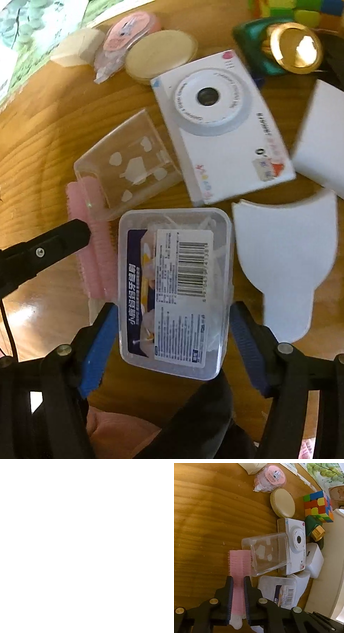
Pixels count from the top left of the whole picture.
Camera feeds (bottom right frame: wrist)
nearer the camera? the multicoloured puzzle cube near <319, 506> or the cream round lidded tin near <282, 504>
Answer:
The cream round lidded tin.
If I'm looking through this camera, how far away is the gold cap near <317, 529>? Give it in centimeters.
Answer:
18.8cm.
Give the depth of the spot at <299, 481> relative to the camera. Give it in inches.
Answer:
8.9in.
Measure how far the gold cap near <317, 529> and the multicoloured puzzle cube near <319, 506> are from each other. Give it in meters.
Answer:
0.054m.
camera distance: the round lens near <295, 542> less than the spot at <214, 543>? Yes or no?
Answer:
No.
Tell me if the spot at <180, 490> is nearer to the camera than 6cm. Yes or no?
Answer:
No.
